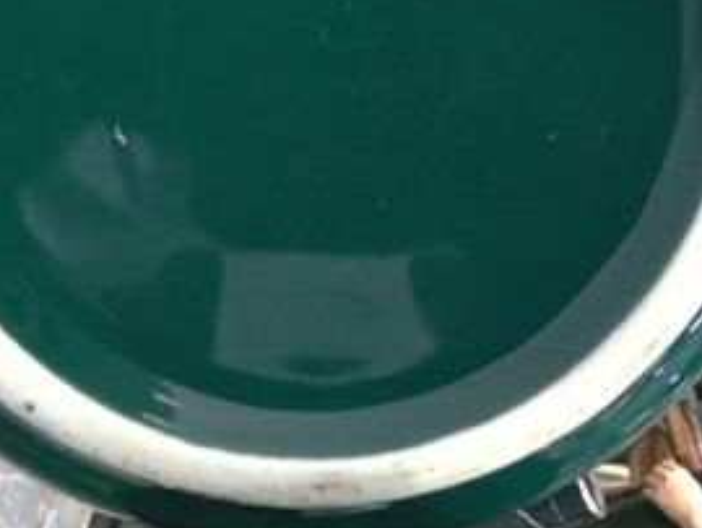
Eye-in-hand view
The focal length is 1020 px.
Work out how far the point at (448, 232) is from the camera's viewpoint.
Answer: roughly 96 millimeters
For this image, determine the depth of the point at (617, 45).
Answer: roughly 92 millimeters
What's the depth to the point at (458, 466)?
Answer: roughly 83 millimeters
